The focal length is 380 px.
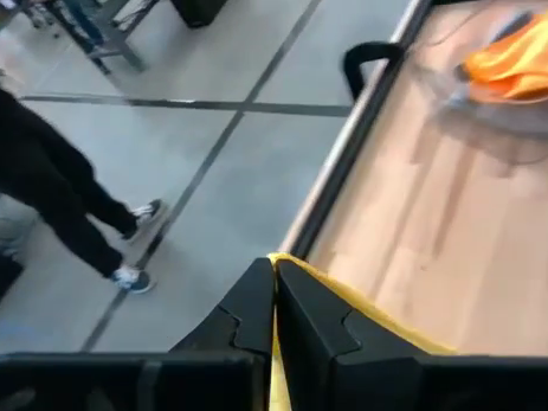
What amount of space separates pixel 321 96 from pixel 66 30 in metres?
2.311

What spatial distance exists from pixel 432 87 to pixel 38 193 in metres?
1.324

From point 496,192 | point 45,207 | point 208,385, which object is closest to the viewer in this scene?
point 208,385

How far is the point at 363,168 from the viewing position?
1.703 ft

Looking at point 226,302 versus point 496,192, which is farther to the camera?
point 496,192

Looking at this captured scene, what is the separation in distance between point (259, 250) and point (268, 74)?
1.237 meters

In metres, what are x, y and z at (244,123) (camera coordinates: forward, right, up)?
(2.189, -0.174, 0.465)

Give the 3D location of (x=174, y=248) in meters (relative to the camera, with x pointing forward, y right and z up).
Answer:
(1.887, -0.501, -0.213)

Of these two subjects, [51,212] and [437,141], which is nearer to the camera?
[437,141]

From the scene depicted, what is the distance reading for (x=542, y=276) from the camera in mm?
363

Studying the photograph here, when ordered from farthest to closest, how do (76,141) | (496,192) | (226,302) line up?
(76,141)
(496,192)
(226,302)

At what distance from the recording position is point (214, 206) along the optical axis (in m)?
1.922

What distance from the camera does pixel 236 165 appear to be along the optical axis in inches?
79.59

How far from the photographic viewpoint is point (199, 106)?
2.512 metres

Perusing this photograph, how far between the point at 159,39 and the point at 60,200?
249.2 centimetres

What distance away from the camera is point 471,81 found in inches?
18.93

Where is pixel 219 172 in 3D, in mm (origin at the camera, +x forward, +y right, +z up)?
(2049, -297, 177)

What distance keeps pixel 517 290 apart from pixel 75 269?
228.7cm

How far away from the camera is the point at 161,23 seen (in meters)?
3.568

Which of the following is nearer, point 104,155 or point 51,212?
point 51,212

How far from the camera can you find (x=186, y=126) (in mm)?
2447

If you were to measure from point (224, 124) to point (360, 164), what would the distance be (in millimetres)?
1847

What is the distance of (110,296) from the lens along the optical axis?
1901mm
